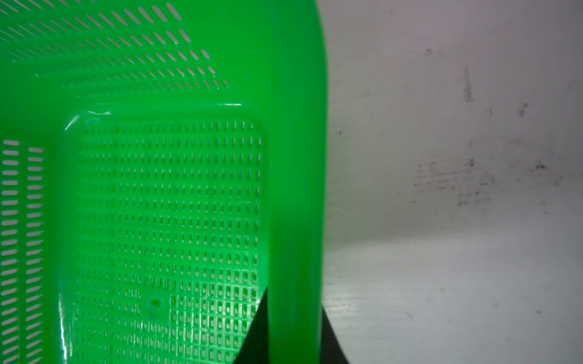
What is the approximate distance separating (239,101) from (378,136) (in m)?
0.099

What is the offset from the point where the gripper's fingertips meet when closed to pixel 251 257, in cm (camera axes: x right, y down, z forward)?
(-2.8, 0.2, 5.2)

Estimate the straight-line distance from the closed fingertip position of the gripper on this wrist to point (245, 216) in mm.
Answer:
68

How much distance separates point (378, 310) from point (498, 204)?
0.328 feet

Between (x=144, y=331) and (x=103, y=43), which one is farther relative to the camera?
(x=144, y=331)

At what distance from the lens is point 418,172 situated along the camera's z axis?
0.448 ft

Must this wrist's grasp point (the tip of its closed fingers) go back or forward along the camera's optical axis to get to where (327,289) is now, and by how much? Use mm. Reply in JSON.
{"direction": "forward", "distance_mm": 53}

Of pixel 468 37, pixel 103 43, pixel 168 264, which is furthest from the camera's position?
pixel 168 264

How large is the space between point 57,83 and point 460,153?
27.1 centimetres

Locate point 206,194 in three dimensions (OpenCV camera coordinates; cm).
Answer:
(-6.3, 1.0, 15.4)

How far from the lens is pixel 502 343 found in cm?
12.9

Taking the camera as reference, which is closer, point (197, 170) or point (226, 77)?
point (226, 77)

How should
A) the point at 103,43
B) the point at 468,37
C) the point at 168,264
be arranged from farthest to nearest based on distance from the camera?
the point at 168,264 → the point at 468,37 → the point at 103,43

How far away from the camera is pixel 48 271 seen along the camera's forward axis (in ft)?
0.569

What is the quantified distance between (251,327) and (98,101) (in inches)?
7.48

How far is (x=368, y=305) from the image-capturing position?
0.470 feet

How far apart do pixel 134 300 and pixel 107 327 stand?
0.109ft

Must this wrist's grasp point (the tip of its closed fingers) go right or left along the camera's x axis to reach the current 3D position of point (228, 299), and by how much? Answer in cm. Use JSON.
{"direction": "left", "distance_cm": 4.6}

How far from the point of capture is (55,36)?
0.337 feet

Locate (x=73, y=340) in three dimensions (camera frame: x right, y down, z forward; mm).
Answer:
(-185, 128, 174)

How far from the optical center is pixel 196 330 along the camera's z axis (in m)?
0.154

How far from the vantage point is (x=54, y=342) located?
17.4cm

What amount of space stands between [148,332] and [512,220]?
0.882 ft

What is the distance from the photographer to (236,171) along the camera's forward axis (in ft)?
0.493

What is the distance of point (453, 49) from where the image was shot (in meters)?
0.132

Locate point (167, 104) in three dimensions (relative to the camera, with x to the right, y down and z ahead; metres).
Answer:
(-0.092, -0.053, 0.154)

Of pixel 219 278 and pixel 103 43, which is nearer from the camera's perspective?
pixel 103 43
